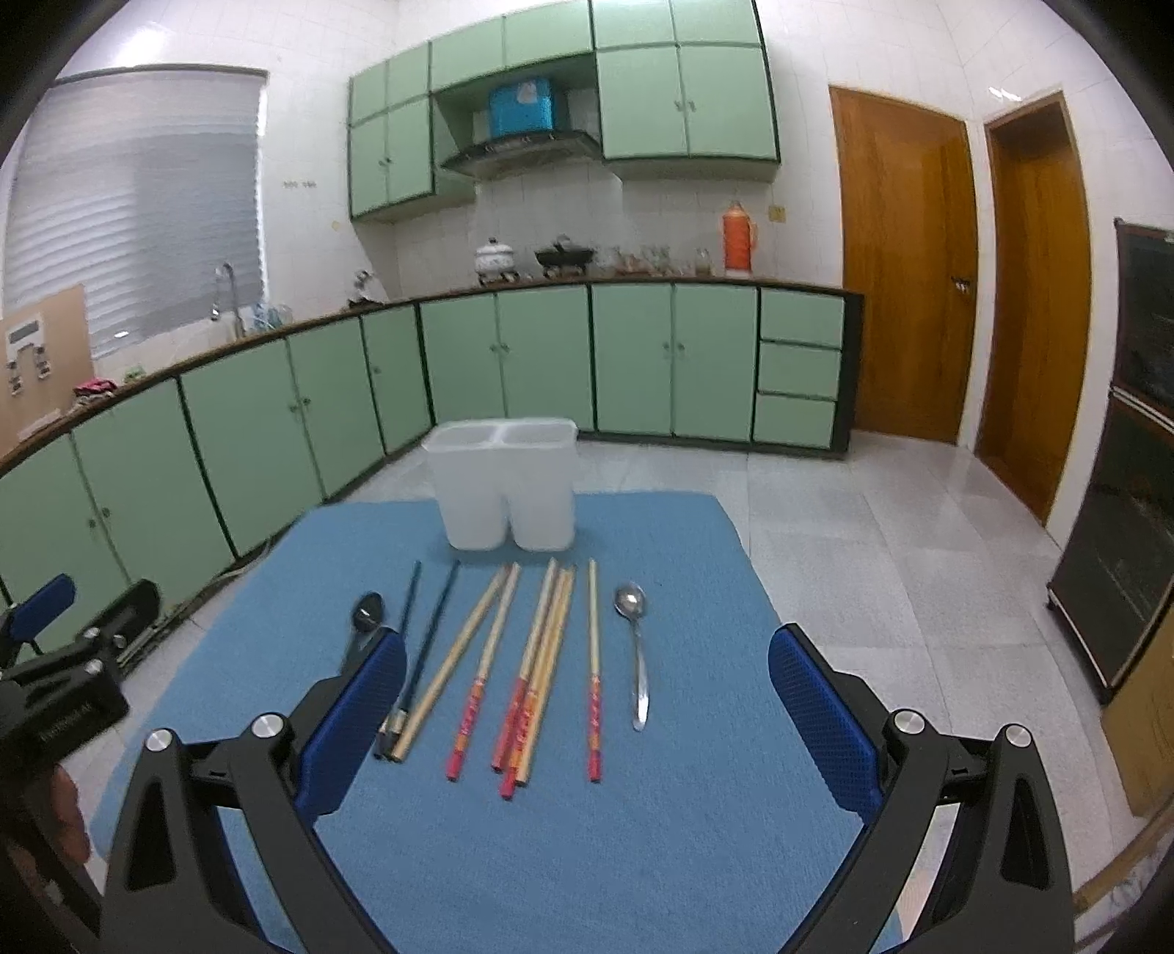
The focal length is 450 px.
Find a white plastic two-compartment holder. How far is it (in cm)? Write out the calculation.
Pixel: (508, 491)
Edges: (431, 484), (574, 484)
Span in the image = 574 - 431 = 143 px
True span ≈ 14.7 cm
Distance from the camera = focal length * true span / span in the image = 450 * 14.7 / 143 = 46.3 cm
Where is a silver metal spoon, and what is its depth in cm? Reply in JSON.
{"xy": [638, 652], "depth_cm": 34.1}
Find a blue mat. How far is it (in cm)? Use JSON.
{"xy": [659, 845], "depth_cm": 19.9}
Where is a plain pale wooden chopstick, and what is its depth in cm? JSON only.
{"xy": [456, 660], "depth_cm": 33.8}
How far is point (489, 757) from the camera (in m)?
0.260
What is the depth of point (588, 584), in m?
0.425
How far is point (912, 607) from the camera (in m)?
1.002
